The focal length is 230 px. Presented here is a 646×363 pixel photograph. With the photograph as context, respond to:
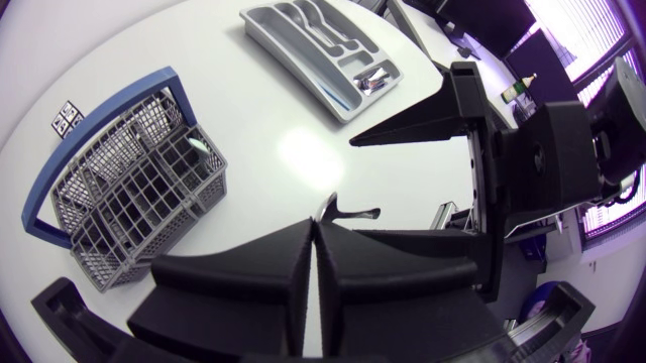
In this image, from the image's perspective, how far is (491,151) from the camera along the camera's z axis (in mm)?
103

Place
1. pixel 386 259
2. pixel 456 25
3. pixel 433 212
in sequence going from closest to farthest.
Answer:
pixel 386 259 → pixel 433 212 → pixel 456 25

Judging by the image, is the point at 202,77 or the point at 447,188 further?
the point at 447,188

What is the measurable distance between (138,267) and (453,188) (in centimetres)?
65.2

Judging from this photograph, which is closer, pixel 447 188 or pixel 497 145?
pixel 497 145

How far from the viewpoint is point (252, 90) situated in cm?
41.8

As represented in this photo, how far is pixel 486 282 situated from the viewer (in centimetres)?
9.7

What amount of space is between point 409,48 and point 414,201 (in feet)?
1.88

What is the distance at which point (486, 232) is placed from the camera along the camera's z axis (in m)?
0.10

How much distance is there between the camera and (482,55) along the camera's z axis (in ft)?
3.73

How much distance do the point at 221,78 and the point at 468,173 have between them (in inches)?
26.77

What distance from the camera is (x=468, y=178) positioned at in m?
0.55

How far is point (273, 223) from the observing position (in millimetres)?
341

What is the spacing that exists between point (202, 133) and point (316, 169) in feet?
0.71

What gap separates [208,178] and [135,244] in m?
0.11

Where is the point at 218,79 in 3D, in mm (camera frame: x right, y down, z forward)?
(-188, -169, 403)

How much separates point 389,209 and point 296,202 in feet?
0.60

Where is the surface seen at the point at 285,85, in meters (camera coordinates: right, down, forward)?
(-0.058, -0.163, 0.447)

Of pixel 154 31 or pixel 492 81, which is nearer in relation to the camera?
pixel 154 31

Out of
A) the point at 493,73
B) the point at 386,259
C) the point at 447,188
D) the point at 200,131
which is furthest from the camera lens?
the point at 493,73

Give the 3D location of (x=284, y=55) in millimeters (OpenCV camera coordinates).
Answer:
(-58, -216, 417)

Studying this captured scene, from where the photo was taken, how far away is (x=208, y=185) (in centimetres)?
21.8

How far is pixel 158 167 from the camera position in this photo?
0.20 metres
